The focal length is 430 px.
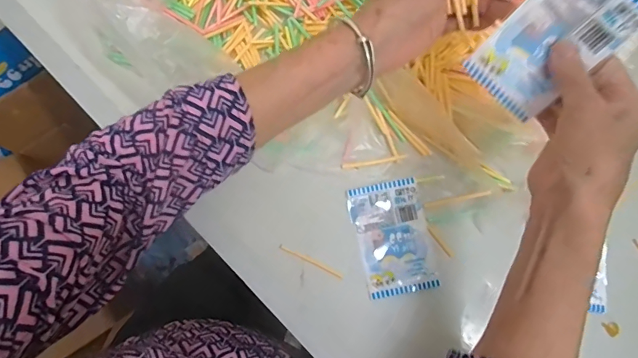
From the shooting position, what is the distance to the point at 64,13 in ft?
1.540

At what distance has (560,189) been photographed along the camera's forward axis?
27.3cm

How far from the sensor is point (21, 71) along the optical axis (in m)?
0.717

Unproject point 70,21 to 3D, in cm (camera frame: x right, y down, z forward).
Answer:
(-26.9, -17.1, 46.7)

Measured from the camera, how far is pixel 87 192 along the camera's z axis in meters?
0.268

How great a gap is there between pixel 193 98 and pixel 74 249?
12.6 cm

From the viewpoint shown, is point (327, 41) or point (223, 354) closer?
point (327, 41)

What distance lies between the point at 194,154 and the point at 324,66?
113 millimetres

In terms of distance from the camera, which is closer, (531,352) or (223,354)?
(531,352)

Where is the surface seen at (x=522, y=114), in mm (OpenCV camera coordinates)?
(153, -49, 325)

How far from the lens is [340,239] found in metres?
0.410

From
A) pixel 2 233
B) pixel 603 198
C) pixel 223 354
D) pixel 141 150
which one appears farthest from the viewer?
pixel 223 354

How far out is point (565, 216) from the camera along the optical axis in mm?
269

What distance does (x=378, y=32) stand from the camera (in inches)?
12.19

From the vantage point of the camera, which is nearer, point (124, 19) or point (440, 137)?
point (124, 19)

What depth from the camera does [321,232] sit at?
1.353 feet

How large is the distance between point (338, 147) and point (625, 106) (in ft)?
0.769

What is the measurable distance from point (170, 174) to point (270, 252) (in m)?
0.142

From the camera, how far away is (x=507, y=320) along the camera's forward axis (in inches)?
11.42

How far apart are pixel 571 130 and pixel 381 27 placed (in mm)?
144

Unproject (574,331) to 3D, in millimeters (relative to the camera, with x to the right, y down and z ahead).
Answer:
(157, 94, 265)

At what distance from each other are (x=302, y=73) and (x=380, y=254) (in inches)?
7.37

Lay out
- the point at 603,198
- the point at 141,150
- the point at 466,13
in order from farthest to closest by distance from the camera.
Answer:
1. the point at 466,13
2. the point at 141,150
3. the point at 603,198
